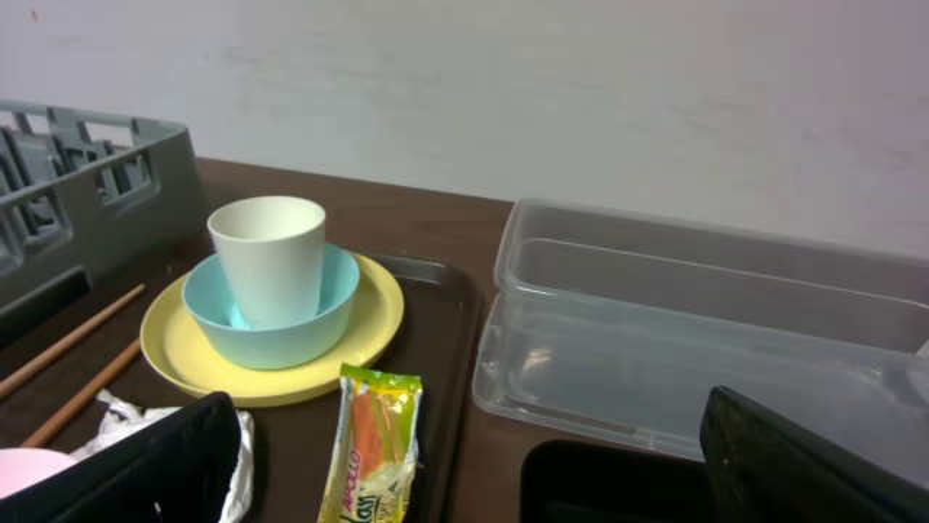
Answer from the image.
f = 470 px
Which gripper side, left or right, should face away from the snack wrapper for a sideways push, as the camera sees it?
Right.

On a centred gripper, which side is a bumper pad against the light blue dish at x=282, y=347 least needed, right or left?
Right.

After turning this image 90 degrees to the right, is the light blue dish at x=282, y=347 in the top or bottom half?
Top.

